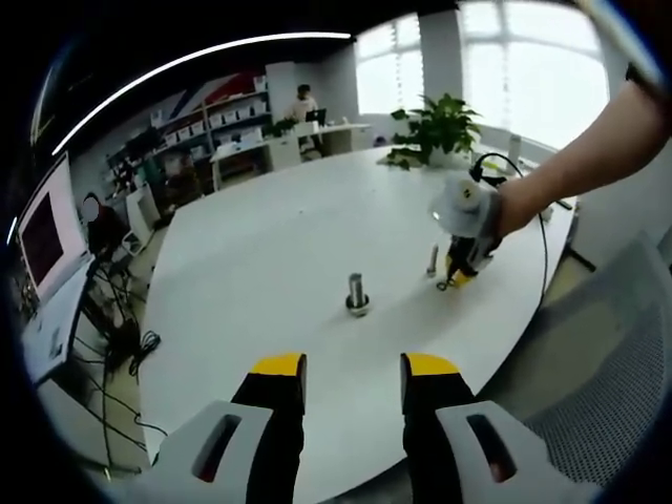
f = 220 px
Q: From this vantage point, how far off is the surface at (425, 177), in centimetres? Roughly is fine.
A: The camera is 78 centimetres from the surface at (425, 177).
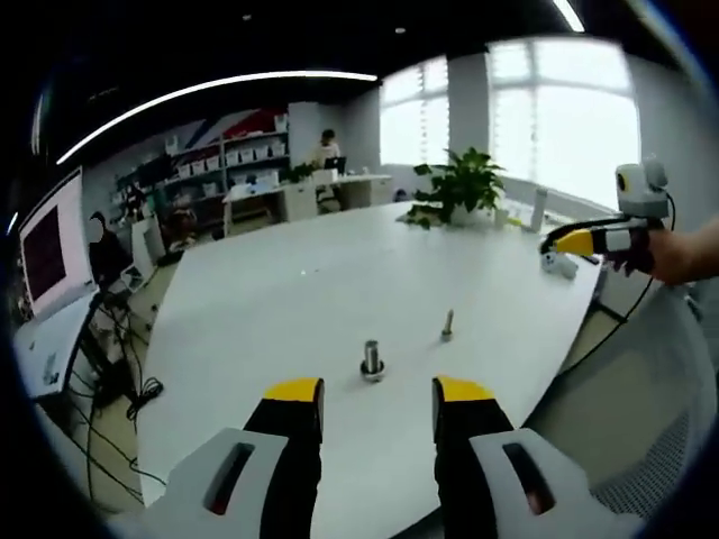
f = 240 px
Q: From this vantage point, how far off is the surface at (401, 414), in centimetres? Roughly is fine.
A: The camera is 27 centimetres from the surface at (401, 414).
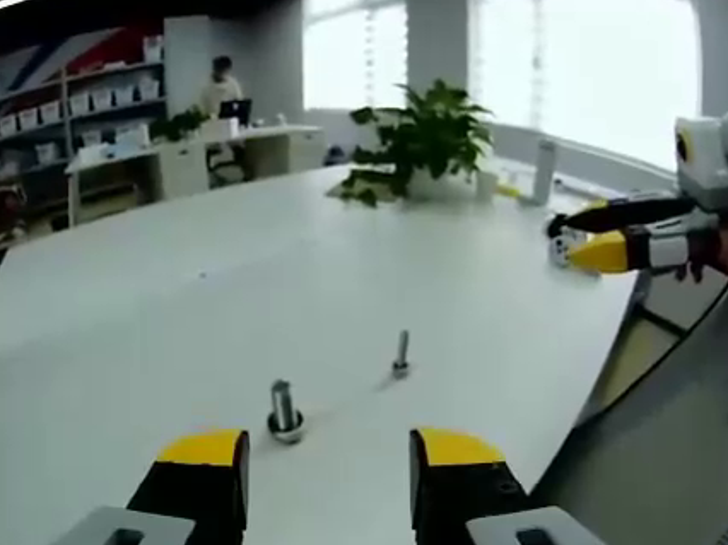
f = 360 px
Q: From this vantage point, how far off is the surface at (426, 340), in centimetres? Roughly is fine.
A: The camera is 47 centimetres from the surface at (426, 340).
